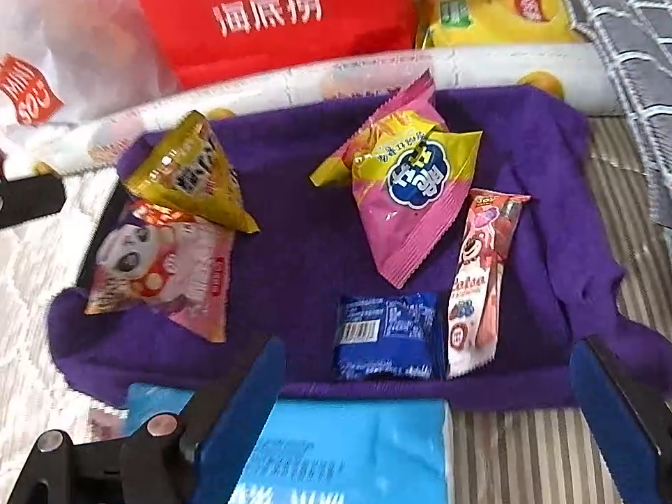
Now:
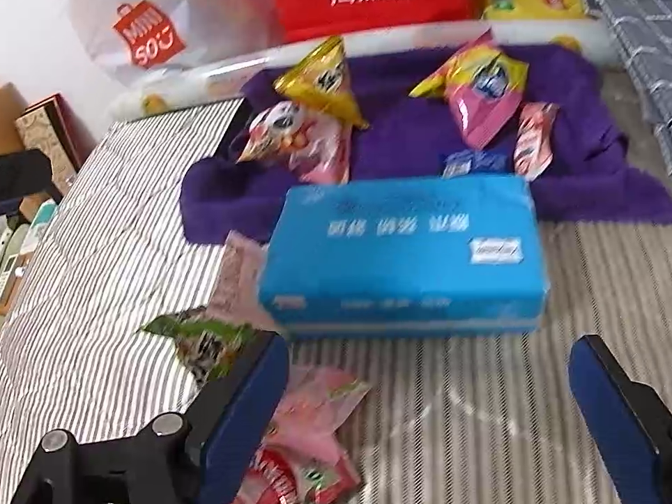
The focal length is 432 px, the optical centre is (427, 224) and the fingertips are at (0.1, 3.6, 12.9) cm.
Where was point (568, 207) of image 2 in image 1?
[522, 404]
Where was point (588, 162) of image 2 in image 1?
[561, 309]
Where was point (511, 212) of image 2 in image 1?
[413, 490]
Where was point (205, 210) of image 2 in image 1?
[69, 367]
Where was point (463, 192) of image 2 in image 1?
[344, 447]
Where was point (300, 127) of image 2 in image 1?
[154, 261]
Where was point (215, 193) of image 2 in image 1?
[77, 343]
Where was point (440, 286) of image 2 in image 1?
out of view
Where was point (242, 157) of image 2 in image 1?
[89, 310]
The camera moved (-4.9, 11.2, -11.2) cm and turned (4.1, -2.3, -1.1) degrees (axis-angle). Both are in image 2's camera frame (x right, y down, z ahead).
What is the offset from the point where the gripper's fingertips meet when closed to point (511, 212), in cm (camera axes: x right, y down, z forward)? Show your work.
Match in image 1: (413, 490)
Lens distortion: too large to triangulate
Depth by eye ≈ 23.8 cm
Right of the camera = (x − centre x) × depth / focal length = (511 − 427) × 23.8 / 432 = 4.6 cm
Down from the camera = (y − centre y) × depth / focal length = (212 − 224) × 23.8 / 432 = -0.7 cm
From the fingertips = (right, down, depth) − fingertips = (4.6, -0.7, 23.8) − (0.1, 3.6, 12.9) = (4.5, -4.3, 10.9) cm
Would closing now pinch that exact spot? no
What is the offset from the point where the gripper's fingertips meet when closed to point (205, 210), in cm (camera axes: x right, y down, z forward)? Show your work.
Match in image 1: (69, 367)
Lens distortion: too large to triangulate
Depth by eye ≈ 30.1 cm
Right of the camera ≈ -17.1 cm
Down from the camera ≈ -1.1 cm
From the fingertips = (right, down, depth) − fingertips = (-17.1, -1.1, 30.1) − (0.1, 3.6, 12.9) = (-17.2, -4.7, 17.2) cm
Would closing now pinch that exact spot? no
